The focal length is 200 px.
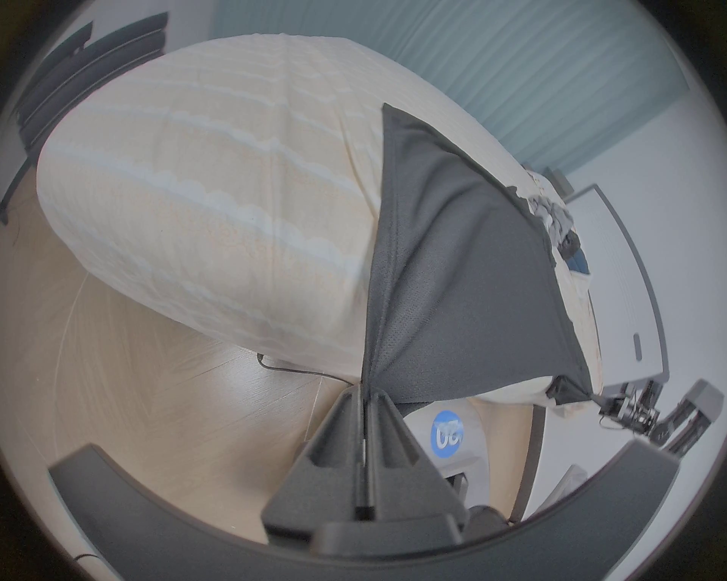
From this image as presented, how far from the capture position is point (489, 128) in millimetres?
1090

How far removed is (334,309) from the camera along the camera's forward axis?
14.1 centimetres

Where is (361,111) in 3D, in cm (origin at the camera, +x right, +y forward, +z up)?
(-0.2, 22.5, 26.2)

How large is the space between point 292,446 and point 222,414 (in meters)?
0.19

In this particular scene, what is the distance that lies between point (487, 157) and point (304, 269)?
2.305 feet

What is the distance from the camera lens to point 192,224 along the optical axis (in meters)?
0.10

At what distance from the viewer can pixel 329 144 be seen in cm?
17.7

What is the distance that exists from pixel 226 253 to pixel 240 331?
0.349 ft

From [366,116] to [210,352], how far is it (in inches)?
22.99

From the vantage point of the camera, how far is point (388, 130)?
0.22 m

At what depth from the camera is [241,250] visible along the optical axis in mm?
117

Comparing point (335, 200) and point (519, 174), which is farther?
point (519, 174)

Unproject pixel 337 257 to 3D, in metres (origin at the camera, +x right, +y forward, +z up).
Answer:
(-0.018, 0.143, 0.024)

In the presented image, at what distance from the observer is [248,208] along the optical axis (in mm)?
121

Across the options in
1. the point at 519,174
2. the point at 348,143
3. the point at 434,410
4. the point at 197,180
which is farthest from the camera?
the point at 519,174

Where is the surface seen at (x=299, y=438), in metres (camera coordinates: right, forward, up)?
(-0.165, 0.421, -0.386)

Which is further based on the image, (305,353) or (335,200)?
(305,353)

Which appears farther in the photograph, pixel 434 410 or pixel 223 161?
pixel 434 410

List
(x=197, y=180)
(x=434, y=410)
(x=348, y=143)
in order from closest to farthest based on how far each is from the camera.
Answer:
(x=197, y=180)
(x=348, y=143)
(x=434, y=410)

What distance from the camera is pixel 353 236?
6.05 inches

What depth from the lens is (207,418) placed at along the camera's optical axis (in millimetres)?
341

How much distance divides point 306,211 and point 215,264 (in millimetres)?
76

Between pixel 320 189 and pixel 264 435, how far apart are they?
0.55m
